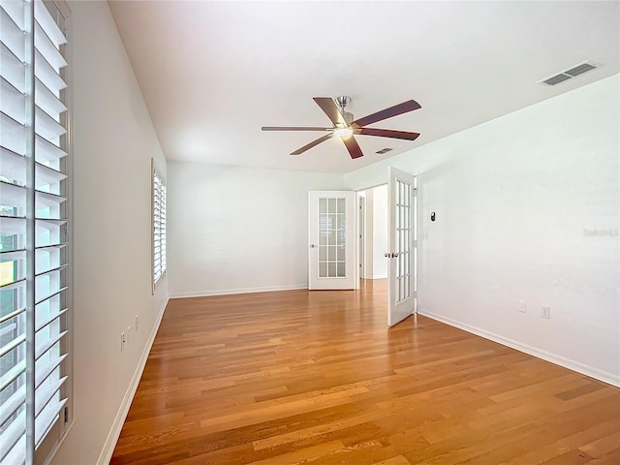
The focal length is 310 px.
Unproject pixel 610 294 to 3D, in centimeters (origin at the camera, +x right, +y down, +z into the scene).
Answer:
(250, 51, 260)

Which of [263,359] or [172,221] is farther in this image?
[172,221]

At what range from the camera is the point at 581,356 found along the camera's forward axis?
2777 mm

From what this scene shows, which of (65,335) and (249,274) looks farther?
(249,274)

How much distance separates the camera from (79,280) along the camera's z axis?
4.29 feet

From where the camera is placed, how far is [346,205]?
648 centimetres

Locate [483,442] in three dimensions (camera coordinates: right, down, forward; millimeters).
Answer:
(1047, 1263, 1879)

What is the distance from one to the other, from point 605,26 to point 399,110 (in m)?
1.28

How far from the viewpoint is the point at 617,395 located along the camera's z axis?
2.39 meters

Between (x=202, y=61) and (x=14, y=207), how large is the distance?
189 cm

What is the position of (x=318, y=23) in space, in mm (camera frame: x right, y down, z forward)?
(49, -1249, 1867)

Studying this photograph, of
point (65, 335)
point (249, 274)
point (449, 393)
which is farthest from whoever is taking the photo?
point (249, 274)

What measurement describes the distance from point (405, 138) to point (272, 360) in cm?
245

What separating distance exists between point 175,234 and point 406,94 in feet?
14.7

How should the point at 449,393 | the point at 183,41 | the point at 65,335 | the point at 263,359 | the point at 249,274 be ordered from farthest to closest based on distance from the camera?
the point at 249,274, the point at 263,359, the point at 449,393, the point at 183,41, the point at 65,335

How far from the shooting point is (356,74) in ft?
8.11

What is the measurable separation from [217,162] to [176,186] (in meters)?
0.85

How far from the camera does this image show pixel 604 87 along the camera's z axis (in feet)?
8.59

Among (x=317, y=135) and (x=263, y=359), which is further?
(x=317, y=135)

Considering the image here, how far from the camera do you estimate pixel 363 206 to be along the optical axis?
7.86 meters

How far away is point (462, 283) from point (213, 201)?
4.38 metres

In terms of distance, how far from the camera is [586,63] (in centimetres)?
235

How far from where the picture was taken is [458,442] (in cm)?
187
